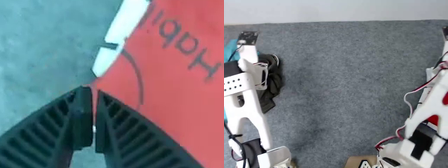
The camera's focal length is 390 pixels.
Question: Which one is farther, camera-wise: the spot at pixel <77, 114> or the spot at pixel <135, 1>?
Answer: the spot at pixel <135, 1>

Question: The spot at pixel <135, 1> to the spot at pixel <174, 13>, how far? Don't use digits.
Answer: three centimetres

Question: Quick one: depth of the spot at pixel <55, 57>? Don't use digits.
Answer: twenty-seven centimetres

